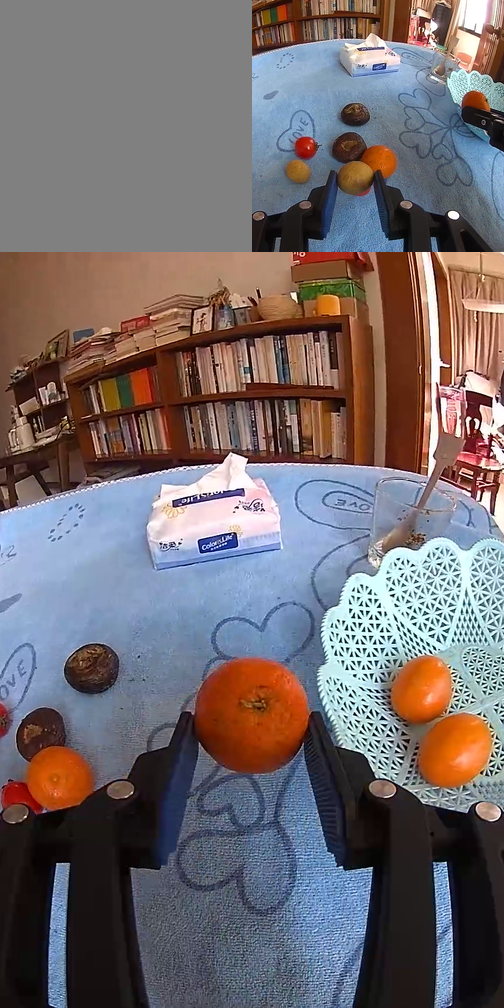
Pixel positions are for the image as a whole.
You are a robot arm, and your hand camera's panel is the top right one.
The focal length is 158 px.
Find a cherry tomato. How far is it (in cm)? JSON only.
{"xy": [306, 147], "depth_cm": 18.1}
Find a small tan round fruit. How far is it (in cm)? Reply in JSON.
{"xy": [355, 181], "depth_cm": 10.7}
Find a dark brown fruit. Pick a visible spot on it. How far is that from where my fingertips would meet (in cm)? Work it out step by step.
Where the fingertips would meet: pixel (354, 175), depth ≈ 13.1 cm
Dark brown fruit: pixel (349, 147), depth ≈ 18.5 cm
Forward = object depth − fingertip depth = 18.5 − 13.1 = 5.4 cm
Right of the fingertips ≈ -0.7 cm
Down from the fingertips ≈ -2.0 cm
Distance = √(forward² + right² + down²) = √(5.4² + (-0.7)² + (-2.0)²) = 5.8 cm
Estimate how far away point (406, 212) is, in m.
0.07
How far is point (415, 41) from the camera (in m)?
2.41
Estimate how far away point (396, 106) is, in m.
0.27
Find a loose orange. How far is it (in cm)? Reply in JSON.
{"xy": [379, 161], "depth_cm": 16.1}
